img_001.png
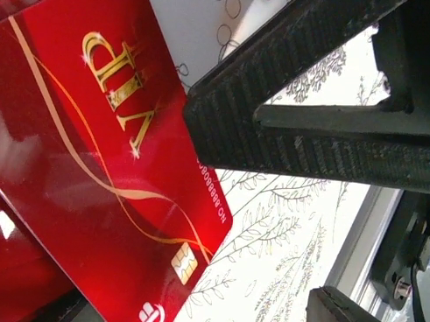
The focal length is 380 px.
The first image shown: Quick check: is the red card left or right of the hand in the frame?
Left.

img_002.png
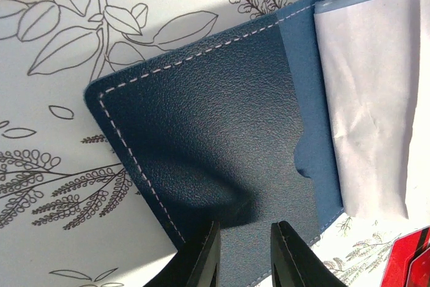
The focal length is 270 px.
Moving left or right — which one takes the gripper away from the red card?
Left.

